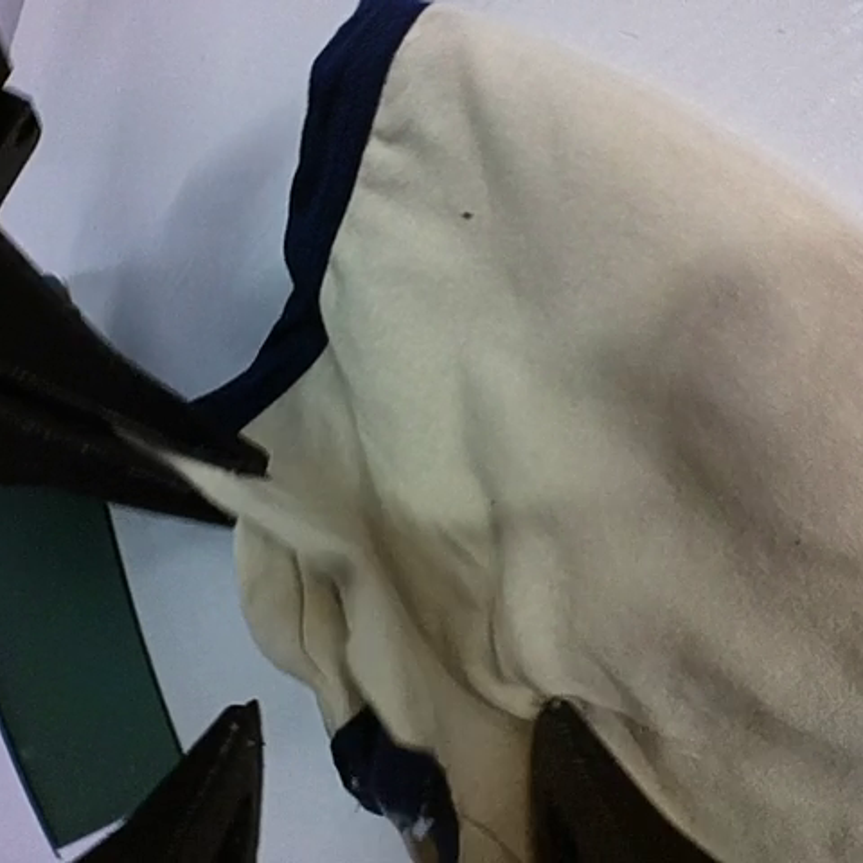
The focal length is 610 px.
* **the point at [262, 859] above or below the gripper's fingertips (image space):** below
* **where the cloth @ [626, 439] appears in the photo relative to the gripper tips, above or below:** above
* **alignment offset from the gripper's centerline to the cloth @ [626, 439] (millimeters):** right: 31, up: 52
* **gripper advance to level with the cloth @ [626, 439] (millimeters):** 8
